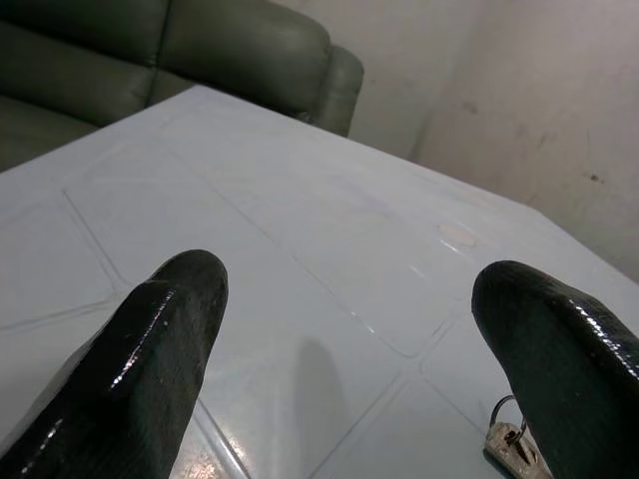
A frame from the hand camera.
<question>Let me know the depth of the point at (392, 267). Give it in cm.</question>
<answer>32.1</answer>
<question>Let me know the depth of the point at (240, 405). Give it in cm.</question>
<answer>15.0</answer>
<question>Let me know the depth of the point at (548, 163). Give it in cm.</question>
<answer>100.9</answer>
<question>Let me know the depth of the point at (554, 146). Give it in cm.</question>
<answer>100.9</answer>
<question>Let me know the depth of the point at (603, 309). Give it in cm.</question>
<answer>7.2</answer>
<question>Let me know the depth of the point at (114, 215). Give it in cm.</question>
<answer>23.5</answer>
